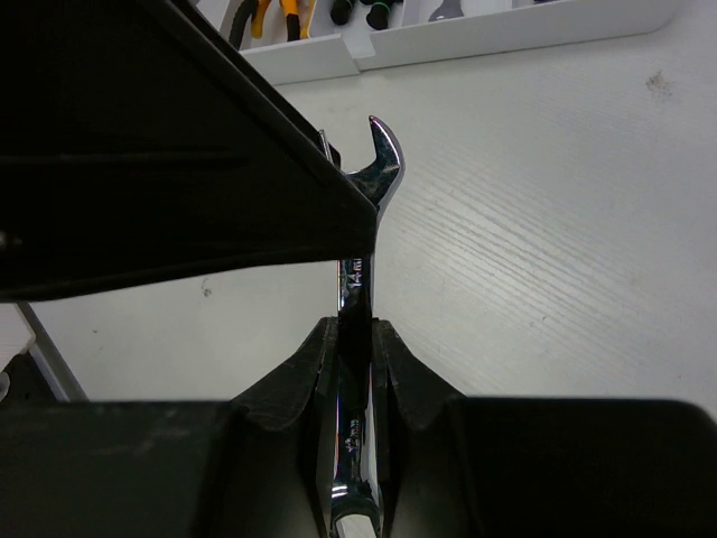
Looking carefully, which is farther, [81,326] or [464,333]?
[81,326]

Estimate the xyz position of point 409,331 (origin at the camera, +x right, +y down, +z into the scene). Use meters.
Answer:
(0.036, 0.041, 0.287)

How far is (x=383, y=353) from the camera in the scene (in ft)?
0.35

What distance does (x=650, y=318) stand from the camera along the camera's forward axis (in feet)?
0.78

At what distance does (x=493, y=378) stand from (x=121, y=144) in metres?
0.23

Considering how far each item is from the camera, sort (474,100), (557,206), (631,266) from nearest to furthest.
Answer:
(631,266) < (557,206) < (474,100)

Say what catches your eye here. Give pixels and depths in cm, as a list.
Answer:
- wrench (356,291): 14.3 cm

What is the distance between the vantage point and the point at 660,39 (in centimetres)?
28.8

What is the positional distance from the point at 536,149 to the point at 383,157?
199 millimetres

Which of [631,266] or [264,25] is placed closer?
[631,266]

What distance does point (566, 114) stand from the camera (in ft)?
0.97

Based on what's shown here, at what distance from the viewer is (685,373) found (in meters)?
0.23

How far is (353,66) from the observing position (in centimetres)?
36.7

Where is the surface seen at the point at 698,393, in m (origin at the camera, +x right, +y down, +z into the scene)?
(0.174, 0.064, 0.220)

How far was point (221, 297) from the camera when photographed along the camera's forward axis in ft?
1.16

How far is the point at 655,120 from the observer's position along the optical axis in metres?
0.27

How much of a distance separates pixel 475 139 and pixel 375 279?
12.3 cm

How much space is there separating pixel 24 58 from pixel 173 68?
0.87 inches
